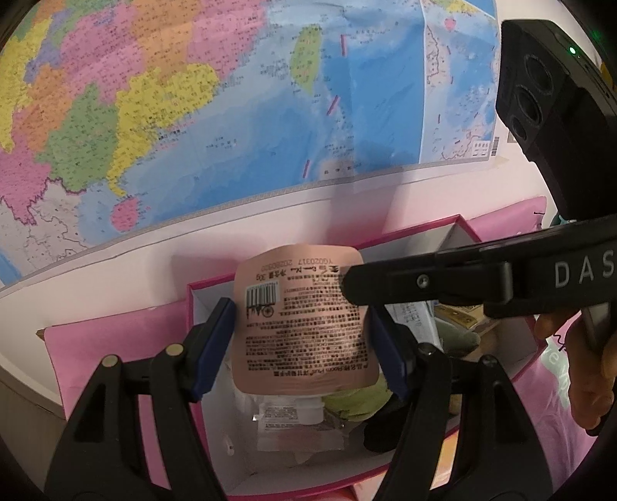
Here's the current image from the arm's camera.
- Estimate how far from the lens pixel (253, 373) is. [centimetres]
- Roughly 9.8 centimetres.
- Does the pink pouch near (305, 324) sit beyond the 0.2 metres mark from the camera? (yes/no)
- No
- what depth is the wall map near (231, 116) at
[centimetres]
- Around 14.0 centimetres.
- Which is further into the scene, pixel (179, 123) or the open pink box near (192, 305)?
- The open pink box near (192, 305).
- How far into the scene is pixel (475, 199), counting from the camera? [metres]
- Roughly 0.261 metres from the viewpoint.
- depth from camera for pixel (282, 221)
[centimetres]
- Looks like 21.0 centimetres.
